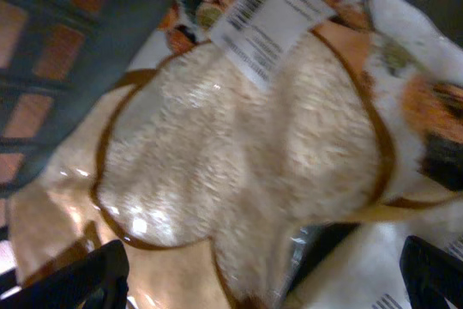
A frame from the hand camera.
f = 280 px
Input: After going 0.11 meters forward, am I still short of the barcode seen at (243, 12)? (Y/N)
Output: N.
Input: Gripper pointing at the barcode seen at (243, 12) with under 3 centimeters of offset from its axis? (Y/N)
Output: N.
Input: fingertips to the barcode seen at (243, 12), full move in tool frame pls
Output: Left 0.009 meters, up 0.075 meters, forward 0.063 meters.
